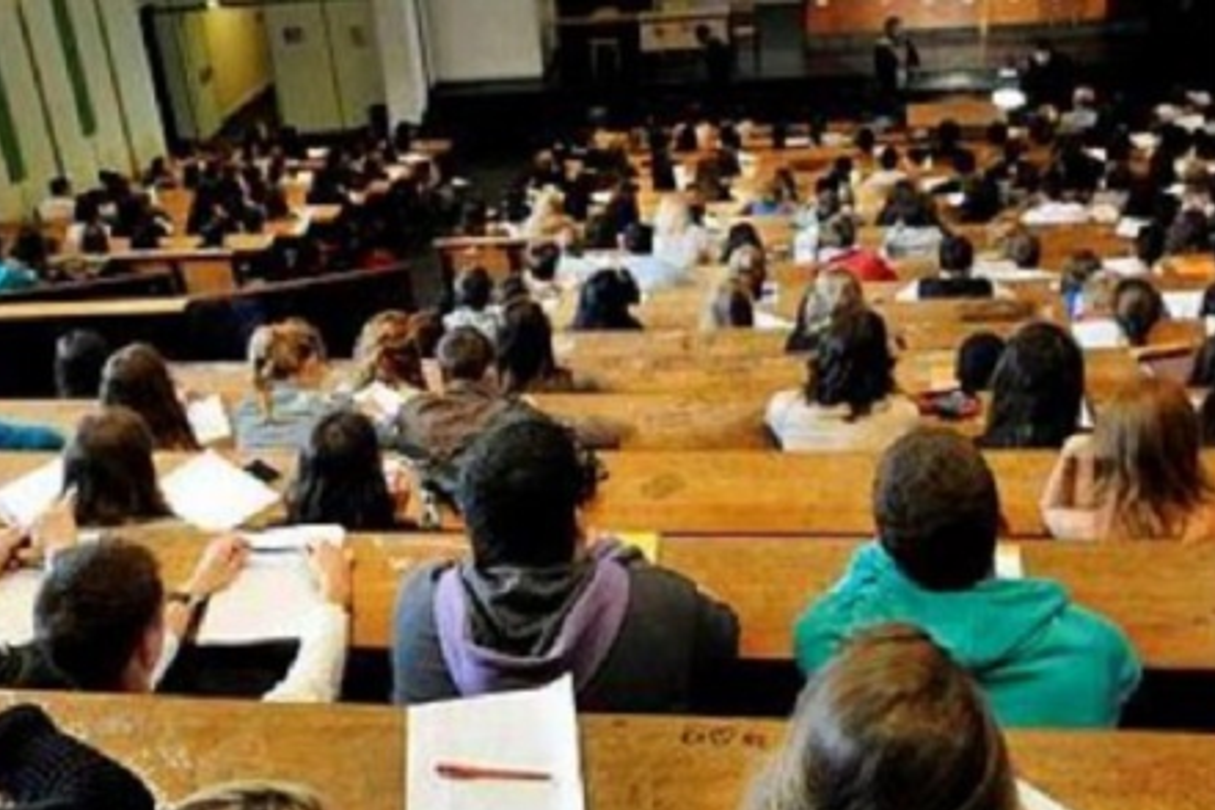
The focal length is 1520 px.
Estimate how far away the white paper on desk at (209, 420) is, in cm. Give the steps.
Endpoints: (200, 396), (218, 443)
True size: about 14.6 cm
Size in pixels = sqrt((218 - 200)^2 + (443 - 396)^2) = 50 px
Distance = focal length * true size / size in pixels = 1520 * 14.6 / 50 = 443.8 cm
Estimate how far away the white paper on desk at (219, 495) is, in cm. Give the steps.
Endpoints: (174, 467), (259, 516)
True size: about 20.9 cm
Size in pixels = sqrt((259 - 174)^2 + (516 - 467)^2) = 98 px
Distance = focal length * true size / size in pixels = 1520 * 20.9 / 98 = 324.2 cm
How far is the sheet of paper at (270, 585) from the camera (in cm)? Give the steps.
Endpoints: (195, 640), (344, 532)
True size: about 32.1 cm
Size in pixels = sqrt((344 - 195)^2 + (640 - 532)^2) = 184 px
Distance = focal length * true size / size in pixels = 1520 * 32.1 / 184 = 265.2 cm
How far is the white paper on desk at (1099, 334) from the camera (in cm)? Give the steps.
Endpoints: (1072, 335), (1123, 332)
True size: about 18.4 cm
Size in pixels = sqrt((1123 - 1072)^2 + (335 - 332)^2) = 51 px
Distance = focal length * true size / size in pixels = 1520 * 18.4 / 51 = 548.4 cm
